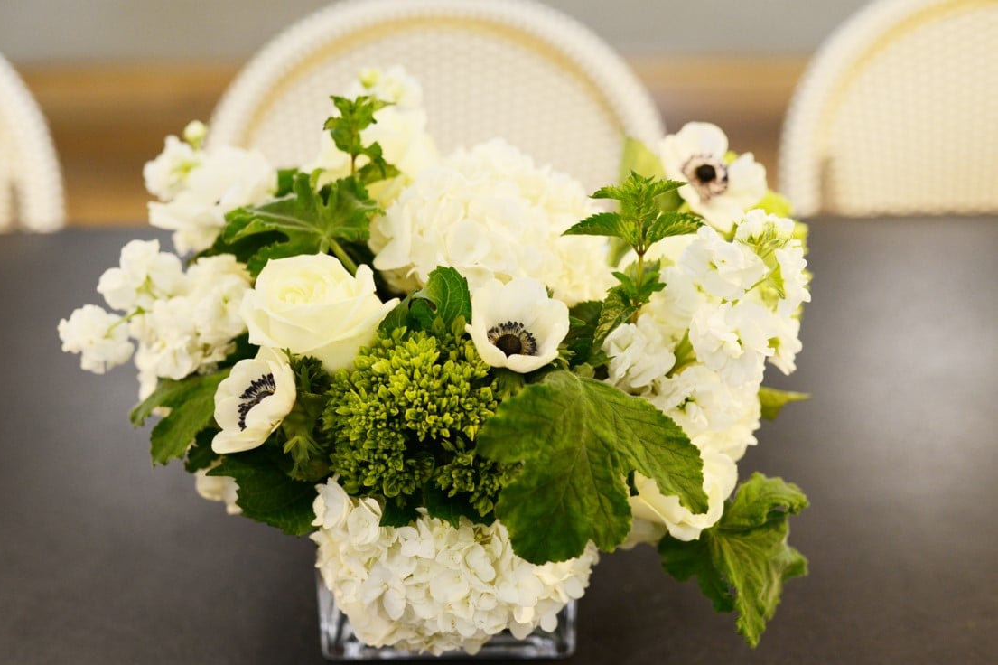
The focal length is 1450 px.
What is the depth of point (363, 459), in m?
0.64
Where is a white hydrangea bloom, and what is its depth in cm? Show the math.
Location: (434, 577)
Opposite edges: (319, 553), (581, 595)
Apparent span = sqrt((581 - 319)^2 + (595 - 553)^2) = 265 px
Actual span ≈ 12.3 cm
Distance = focal length * actual span / apparent span = 1450 * 12.3 / 265 = 67.3 cm
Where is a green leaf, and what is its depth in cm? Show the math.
Location: (582, 464)
Opposite edges: (480, 453), (693, 446)
Apparent span = sqrt((693 - 480)^2 + (453 - 446)^2) = 213 px
Actual span ≈ 9.2 cm
Distance = focal length * actual span / apparent span = 1450 * 9.2 / 213 = 62.6 cm
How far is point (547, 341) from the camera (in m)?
0.64
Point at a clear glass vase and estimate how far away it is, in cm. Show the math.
Location: (493, 648)
Opposite edges: (320, 632), (573, 645)
Apparent span = sqrt((573 - 320)^2 + (645 - 632)^2) = 253 px
Actual span ≈ 14.0 cm
Distance = focal length * actual span / apparent span = 1450 * 14.0 / 253 = 80.2 cm
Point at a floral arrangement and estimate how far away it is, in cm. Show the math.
Location: (469, 362)
Opposite edges: (75, 312), (802, 396)
Apparent span = sqrt((802 - 75)^2 + (396 - 312)^2) = 732 px
Actual span ≈ 34.0 cm
Distance = focal length * actual span / apparent span = 1450 * 34.0 / 732 = 67.3 cm
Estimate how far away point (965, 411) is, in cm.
100.8
